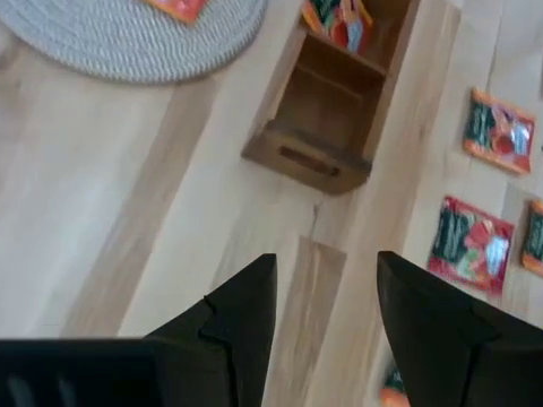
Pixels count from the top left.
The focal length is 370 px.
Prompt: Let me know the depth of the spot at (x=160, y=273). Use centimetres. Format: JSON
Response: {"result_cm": 24.1}

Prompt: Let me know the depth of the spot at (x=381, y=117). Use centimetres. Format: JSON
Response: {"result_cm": 24.1}

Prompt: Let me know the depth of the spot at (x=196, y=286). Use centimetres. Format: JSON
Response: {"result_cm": 24.5}

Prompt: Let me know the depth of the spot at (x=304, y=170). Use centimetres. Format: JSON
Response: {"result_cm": 24.7}

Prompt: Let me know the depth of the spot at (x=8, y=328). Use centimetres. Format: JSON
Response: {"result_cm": 21.8}

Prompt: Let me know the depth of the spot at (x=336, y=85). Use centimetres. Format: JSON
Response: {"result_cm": 28.3}

